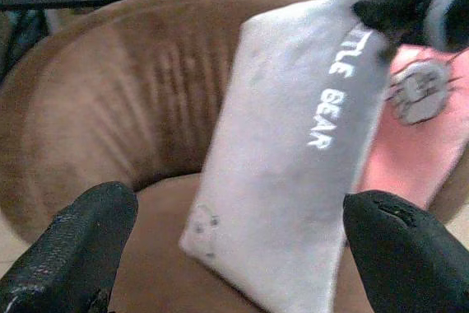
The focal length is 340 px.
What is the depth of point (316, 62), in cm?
39.8
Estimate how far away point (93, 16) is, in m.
0.665
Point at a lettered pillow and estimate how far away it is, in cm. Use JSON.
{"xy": [305, 175], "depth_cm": 41.0}
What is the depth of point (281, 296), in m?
0.453
